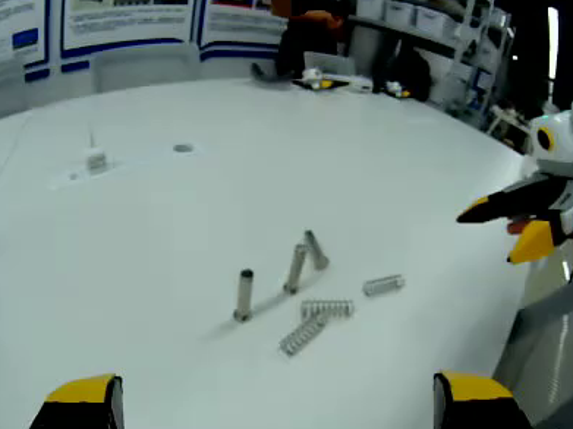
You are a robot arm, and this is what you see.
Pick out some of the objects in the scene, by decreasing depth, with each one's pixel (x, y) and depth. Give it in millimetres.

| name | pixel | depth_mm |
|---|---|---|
| white storage bin | [488, 54] | 2293 |
| white storage bin | [397, 13] | 1975 |
| white storage bin | [435, 24] | 1779 |
| gray mesh chair | [123, 68] | 872 |
| metal spring | [378, 286] | 327 |
| metal spring | [308, 308] | 295 |
| metal spring | [309, 328] | 282 |

